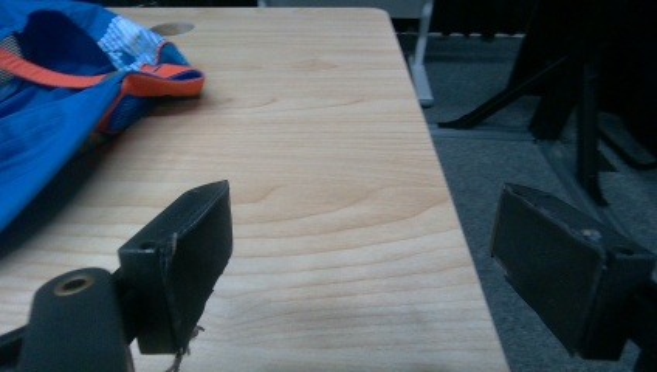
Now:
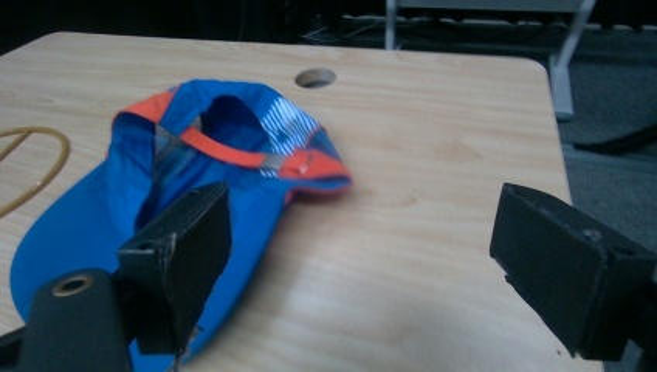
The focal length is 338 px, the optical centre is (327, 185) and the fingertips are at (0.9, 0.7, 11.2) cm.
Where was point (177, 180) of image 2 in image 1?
out of view
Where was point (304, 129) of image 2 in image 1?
[151, 44]
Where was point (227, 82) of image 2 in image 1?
[48, 0]
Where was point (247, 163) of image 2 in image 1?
[81, 86]
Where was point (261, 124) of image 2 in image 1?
[98, 45]
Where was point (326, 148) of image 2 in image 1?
[178, 61]
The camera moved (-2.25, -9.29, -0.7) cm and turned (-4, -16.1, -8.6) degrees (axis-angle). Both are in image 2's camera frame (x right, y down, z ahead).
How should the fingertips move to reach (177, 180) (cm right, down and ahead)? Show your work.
In image 1: out of view, so can't triangulate
Depth ≈ 28.6 cm
Right of the camera = (x − centre x) × depth / focal length = (177 − 327) × 28.6 / 338 = -12.7 cm
Down from the camera = (y − centre y) × depth / focal length = (180 − 185) × 28.6 / 338 = -0.4 cm
From the fingertips = (right, down, depth) − fingertips = (-12.7, -0.4, 28.6) − (0.9, 0.7, 11.2) = (-13.6, -1.1, 17.4) cm
Between the fingers? no
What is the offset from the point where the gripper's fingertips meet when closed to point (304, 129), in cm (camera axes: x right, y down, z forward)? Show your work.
In image 1: (151, 44)
Lens distortion: small
Corrected for the turn = (151, 44) rotated by (4, 16.1, 8.6) degrees = (277, 13)
Shift in y = 13 − 129 = -116 px
Pixels from centre = 13 − 185 = -172 px
Depth = (focal length × move down − pixels from centre × move ahead) / shift = (338 × (-9.29) − (-172) × (-0.7)) / (-116) = (-3140.02 − 120.4) / (-116) = -3260.42 / (-116) = 28.1 cm
Right of the camera = (x − centre x) × depth / focal length = (304 − 327) × 28.1 / 338 = -1.9 cm
Down from the camera = (y − centre y) × depth / focal length = (129 − 185) × 28.1 / 338 = -4.7 cm
From the fingertips = (right, down, depth) − fingertips = (-1.9, -4.7, 28.1) − (0.9, 0.7, 11.2) = (-2.8, -5.4, 16.9) cm
Between the fingers? no
